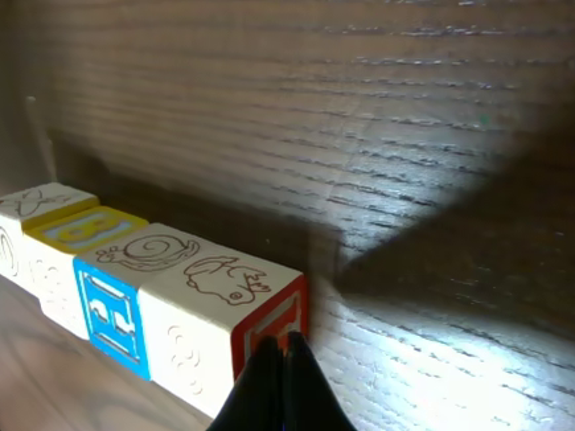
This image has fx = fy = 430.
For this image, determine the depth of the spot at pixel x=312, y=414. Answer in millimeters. Approx. 61 millimeters.
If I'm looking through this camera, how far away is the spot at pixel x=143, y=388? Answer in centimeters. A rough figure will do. Approx. 18 centimeters.
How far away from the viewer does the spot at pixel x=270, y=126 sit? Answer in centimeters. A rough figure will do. Approx. 10 centimeters.
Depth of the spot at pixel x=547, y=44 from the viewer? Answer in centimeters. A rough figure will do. Approx. 7 centimeters.
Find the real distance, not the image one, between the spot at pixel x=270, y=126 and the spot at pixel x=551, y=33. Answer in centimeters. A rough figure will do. Approx. 6 centimeters.
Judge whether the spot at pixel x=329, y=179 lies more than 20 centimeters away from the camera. No.
